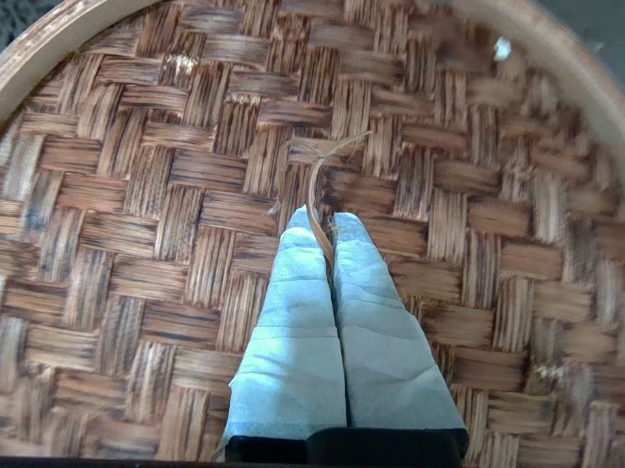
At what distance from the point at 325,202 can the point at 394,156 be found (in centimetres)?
3.7

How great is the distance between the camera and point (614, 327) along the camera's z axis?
168 mm

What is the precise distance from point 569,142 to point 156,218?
0.555ft

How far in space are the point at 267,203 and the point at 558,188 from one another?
11.7cm

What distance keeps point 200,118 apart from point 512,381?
0.16m

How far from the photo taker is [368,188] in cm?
17.3

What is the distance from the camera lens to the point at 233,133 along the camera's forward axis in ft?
0.56

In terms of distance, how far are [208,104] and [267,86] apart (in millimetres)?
26

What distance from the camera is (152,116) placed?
0.17 m

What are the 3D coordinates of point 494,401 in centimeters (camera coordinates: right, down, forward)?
(6.9, 6.4, 16.3)

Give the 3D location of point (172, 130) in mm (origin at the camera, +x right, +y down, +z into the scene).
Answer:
(-57, -42, 170)

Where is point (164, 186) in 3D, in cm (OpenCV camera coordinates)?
(-5.9, -1.9, 16.6)

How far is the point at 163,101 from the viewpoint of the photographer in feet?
0.56

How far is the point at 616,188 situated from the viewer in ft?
0.57

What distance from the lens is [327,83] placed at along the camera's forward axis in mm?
178

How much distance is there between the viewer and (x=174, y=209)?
16.5 centimetres

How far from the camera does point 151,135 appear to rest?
169 mm

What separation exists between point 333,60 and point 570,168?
10.6 centimetres
